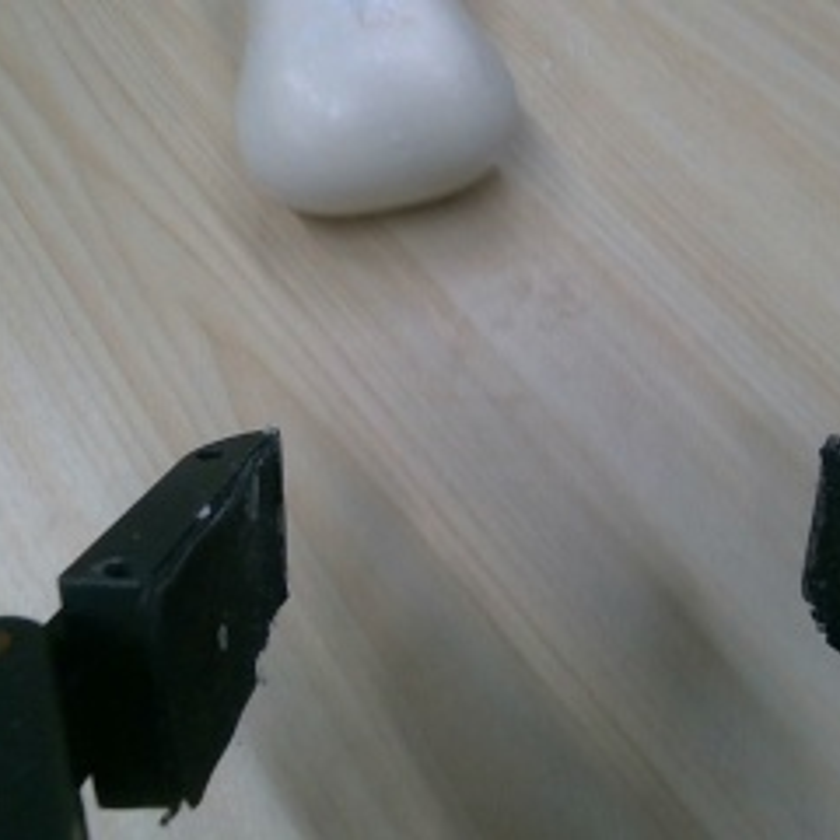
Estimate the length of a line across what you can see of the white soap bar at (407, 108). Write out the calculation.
Physical size ≈ 5.1 cm
Edges: (236, 108), (516, 108)
Size in the image = 516 - 236 = 280 px
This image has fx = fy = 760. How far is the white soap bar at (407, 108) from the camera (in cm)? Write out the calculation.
Depth = focal length × physical size / size in the image = 760 × 5.1 / 280 = 13.8 cm
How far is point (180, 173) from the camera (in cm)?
15.5
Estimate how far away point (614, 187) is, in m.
0.155
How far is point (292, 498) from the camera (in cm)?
13.4
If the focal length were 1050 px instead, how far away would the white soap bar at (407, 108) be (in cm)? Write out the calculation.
Depth = focal length × physical size / size in the image = 1050 × 5.1 / 280 = 19.1 cm
